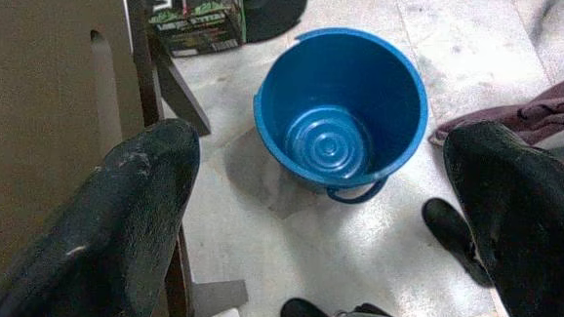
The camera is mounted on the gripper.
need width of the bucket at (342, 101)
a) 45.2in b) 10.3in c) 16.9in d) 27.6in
b) 10.3in
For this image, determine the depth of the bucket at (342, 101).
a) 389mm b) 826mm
b) 826mm
